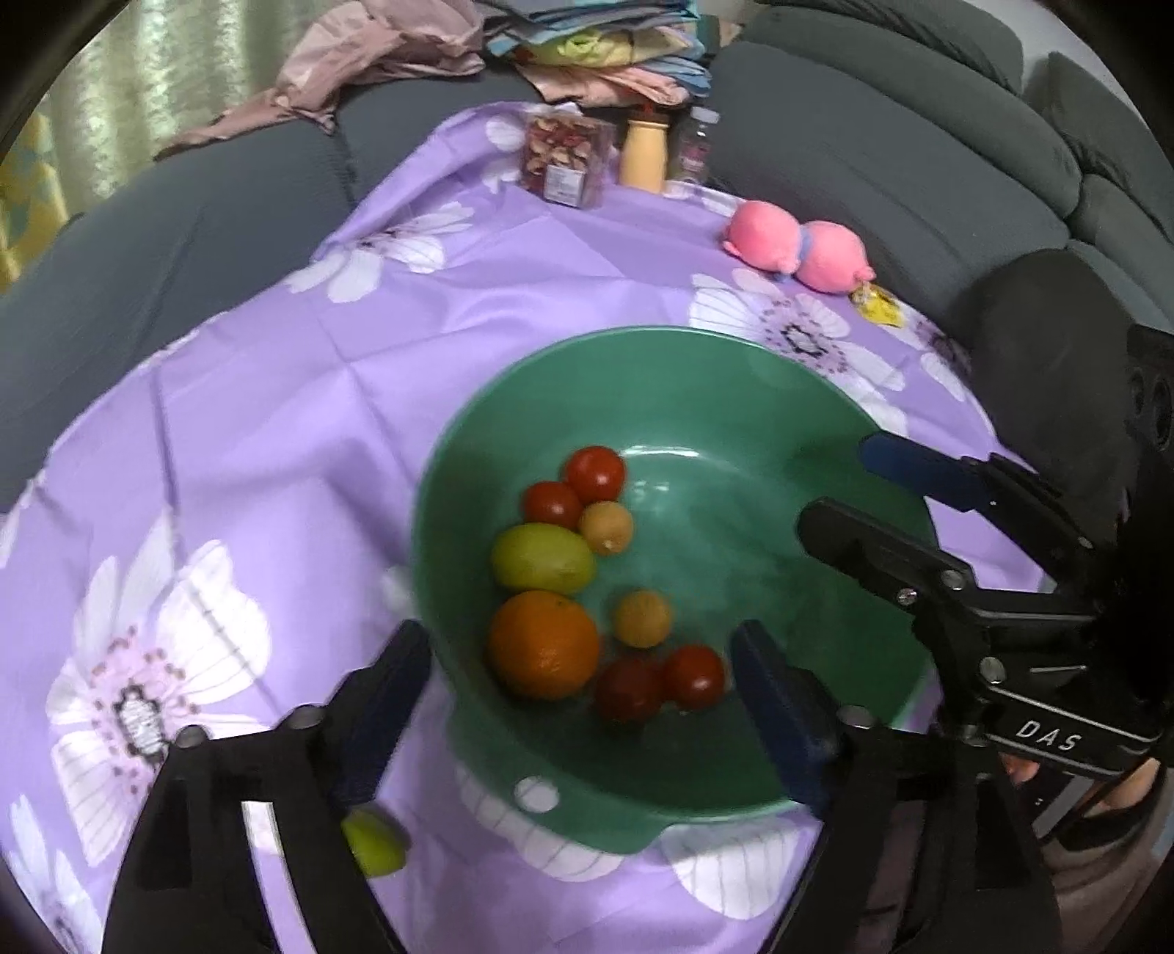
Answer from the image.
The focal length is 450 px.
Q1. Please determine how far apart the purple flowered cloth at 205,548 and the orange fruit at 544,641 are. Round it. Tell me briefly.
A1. About 0.18 metres apart.

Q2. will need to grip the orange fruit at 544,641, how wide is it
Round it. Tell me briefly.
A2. It measures about 0.04 metres.

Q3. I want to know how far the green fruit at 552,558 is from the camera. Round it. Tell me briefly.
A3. Roughly 0.19 metres.

